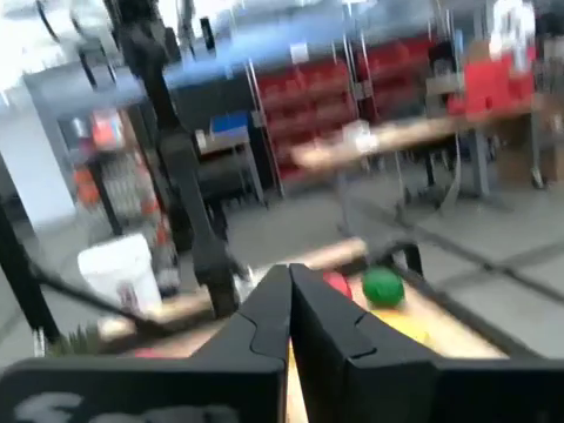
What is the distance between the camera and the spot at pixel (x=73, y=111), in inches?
189.9 in
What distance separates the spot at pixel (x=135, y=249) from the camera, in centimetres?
231.4 cm
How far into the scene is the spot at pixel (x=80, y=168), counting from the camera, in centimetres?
249.6 cm
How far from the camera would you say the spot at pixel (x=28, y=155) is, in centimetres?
490.6 cm
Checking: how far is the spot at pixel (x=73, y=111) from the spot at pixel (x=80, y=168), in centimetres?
290.7 cm
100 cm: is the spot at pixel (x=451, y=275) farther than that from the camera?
Yes
